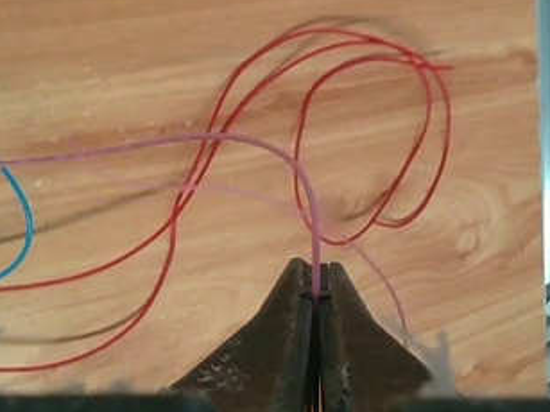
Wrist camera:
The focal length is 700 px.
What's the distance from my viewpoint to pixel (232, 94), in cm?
around 29.9 cm

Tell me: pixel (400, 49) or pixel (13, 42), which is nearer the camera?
pixel (13, 42)

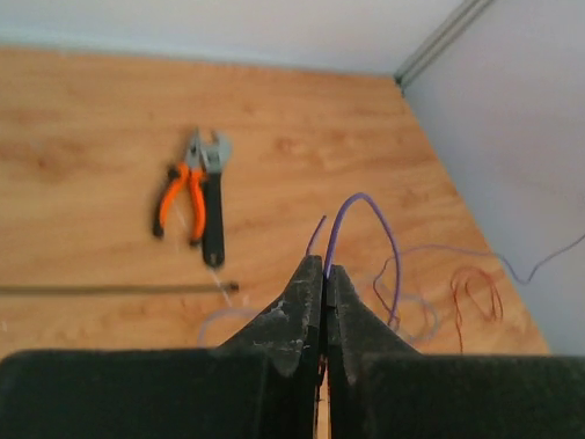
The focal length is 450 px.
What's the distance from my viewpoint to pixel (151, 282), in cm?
around 46.7 cm

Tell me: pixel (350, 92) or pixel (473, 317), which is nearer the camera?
pixel (473, 317)

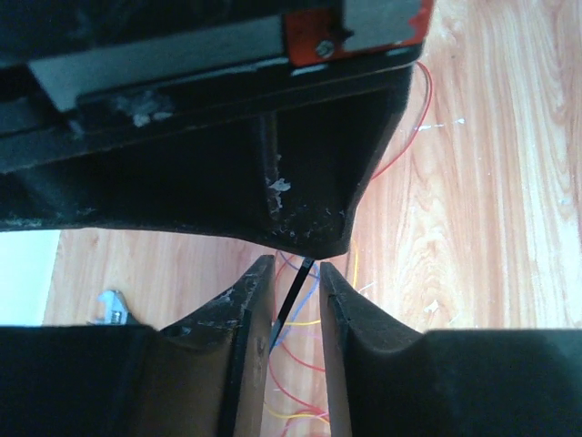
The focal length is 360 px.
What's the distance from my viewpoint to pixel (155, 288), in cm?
around 42.9 cm

